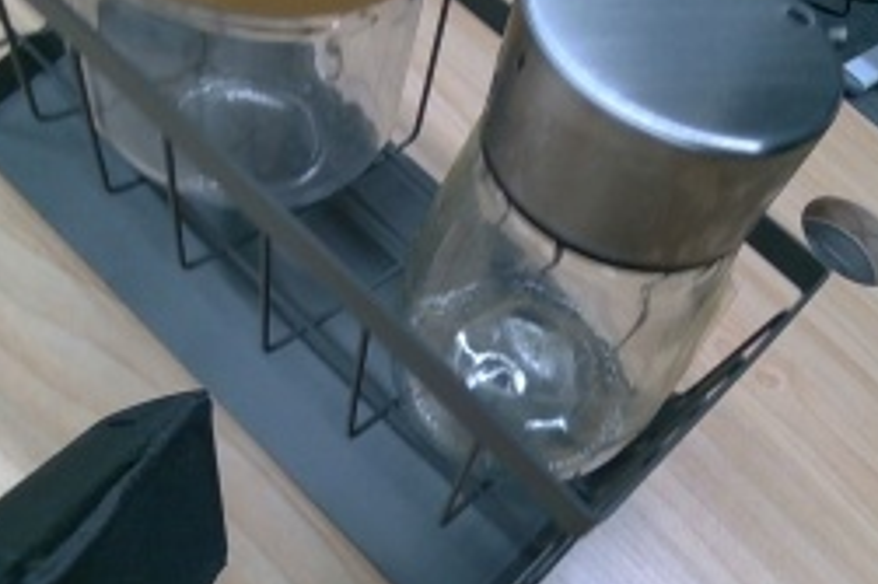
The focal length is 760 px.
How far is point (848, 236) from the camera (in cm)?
36.3
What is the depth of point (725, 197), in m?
0.106
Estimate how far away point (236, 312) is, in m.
0.234
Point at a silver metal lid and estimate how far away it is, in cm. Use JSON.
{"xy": [666, 96], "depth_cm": 10.0}
